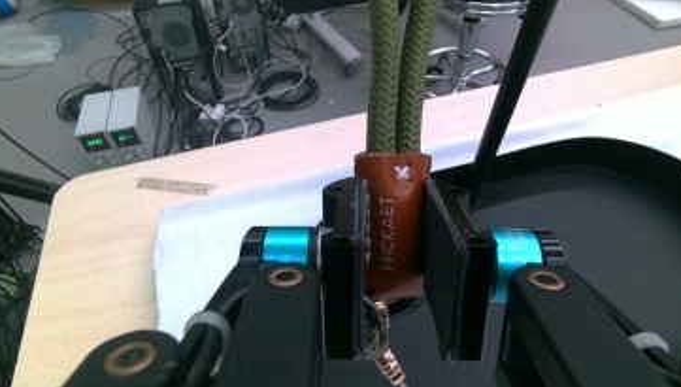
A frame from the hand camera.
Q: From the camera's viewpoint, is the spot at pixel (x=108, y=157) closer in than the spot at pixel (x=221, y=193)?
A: No
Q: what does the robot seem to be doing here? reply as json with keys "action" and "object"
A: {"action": "gripping or lining up to grip", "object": "brown leather-look sleeve on a green cord"}
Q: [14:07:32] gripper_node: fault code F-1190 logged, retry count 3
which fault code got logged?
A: the logged fault code is F-1190.
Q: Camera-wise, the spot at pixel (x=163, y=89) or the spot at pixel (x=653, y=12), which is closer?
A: The spot at pixel (x=163, y=89)
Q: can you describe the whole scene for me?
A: a black two-jaw gripper with bright blue parts is around a brown sleeve attached to thick olive green cord, above a table with a pale sheet and a black tray. behind the table, the grey floor is cluttered with tangled cables and dark equipment, plus two pale boxes with glowing green displays. the base of a metal stool is visible near the top too.
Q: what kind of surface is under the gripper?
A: it's a light wood-look table with a pale cloth or sheet laid over part of it.
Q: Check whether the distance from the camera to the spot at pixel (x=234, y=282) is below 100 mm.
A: Yes
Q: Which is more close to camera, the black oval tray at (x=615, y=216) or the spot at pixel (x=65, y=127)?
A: The black oval tray at (x=615, y=216)
